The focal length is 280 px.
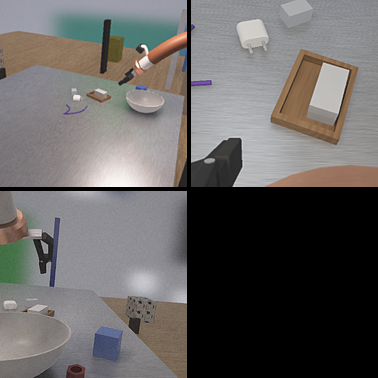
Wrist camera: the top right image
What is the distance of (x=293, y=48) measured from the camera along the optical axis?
38.5 centimetres

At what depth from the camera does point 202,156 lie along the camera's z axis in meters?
0.30

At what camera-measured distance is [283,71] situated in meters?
0.36

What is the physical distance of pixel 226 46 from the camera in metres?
0.38

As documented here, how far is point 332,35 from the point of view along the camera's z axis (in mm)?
403

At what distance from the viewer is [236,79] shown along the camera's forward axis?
351mm

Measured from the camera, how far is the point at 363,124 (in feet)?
1.08
